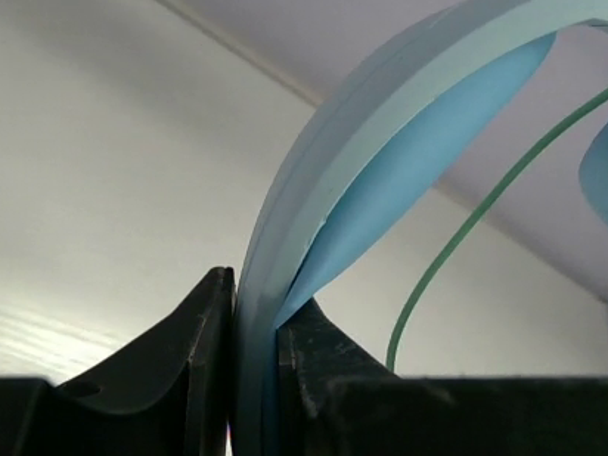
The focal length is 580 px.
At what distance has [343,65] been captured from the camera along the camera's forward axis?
569 mm

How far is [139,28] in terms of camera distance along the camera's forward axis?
1.575 ft

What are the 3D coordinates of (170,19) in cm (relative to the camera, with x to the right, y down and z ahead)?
(-11.9, -18.6, 50.6)

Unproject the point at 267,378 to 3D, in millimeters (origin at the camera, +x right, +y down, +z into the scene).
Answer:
(-7, 29, 111)

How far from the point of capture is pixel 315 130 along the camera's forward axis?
0.119 m

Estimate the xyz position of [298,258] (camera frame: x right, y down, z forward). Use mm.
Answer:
(-1, 6, 108)

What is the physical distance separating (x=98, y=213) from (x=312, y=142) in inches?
12.82

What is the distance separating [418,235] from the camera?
0.640 metres

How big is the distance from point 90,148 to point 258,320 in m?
0.351

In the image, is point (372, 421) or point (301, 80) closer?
point (372, 421)

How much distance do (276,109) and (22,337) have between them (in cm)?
31.4

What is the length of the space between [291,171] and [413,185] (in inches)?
0.98

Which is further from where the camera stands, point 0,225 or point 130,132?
point 130,132

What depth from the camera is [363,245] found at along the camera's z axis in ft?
0.387

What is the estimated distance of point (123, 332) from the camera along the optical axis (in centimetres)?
39.2

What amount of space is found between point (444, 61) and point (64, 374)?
33.2 cm

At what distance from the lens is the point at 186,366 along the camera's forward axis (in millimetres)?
84

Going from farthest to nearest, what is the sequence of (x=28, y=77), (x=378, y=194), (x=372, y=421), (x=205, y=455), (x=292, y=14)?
(x=292, y=14) > (x=28, y=77) > (x=378, y=194) > (x=205, y=455) > (x=372, y=421)

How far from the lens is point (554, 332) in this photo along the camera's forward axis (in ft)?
2.503

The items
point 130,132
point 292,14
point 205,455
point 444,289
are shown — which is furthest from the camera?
point 444,289

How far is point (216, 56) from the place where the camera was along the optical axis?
529 mm

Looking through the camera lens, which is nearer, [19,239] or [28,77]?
[19,239]

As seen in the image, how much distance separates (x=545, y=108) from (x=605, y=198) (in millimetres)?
448
